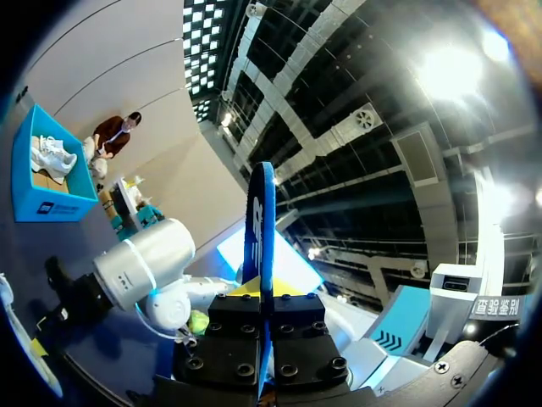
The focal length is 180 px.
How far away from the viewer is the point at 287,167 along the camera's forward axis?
732.7cm

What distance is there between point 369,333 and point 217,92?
980.1 centimetres

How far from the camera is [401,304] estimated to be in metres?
1.493

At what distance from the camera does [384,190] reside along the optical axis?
15.929 ft

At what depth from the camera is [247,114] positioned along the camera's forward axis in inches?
281.81

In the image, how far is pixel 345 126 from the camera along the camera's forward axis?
463.2 cm

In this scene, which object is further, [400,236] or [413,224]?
[400,236]

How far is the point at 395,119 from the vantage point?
3.448 metres

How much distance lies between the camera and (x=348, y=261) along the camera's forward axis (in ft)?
24.248

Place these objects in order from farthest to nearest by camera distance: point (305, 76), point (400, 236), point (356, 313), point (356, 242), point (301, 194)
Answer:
point (301, 194) > point (356, 242) > point (400, 236) > point (305, 76) > point (356, 313)

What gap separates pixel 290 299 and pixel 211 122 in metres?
10.377

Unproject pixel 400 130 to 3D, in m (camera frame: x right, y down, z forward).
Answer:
(3.498, -2.078, 3.524)

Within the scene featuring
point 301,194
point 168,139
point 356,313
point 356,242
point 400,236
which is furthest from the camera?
point 301,194

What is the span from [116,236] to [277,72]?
626.2cm

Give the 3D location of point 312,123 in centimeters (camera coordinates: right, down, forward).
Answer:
(144.1, -280.1, 537.1)

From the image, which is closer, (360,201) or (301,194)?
(360,201)

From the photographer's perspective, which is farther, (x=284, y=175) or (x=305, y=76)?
(x=284, y=175)

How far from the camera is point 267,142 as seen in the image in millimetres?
7442

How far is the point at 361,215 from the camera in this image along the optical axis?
5.995 m

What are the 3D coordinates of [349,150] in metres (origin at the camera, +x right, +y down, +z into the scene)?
(2.531, -1.816, 5.088)

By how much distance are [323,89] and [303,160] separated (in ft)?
9.271

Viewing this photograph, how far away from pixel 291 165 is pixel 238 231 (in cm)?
547.3

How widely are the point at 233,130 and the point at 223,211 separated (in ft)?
24.655
